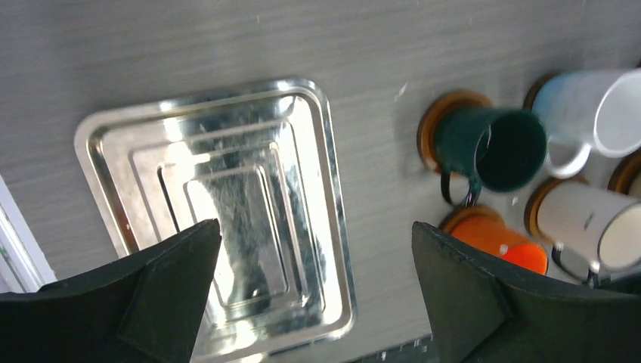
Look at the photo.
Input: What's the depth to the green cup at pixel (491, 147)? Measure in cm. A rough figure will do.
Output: 40
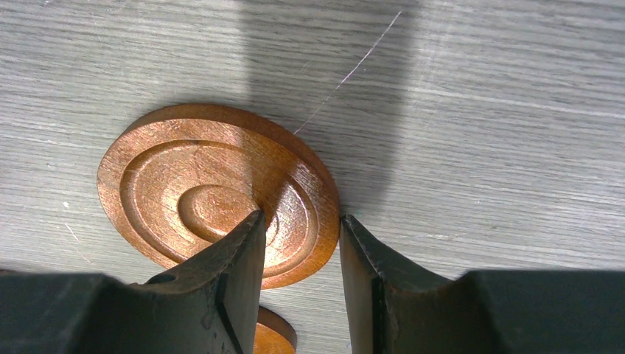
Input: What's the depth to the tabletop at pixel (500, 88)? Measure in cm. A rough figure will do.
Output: 11
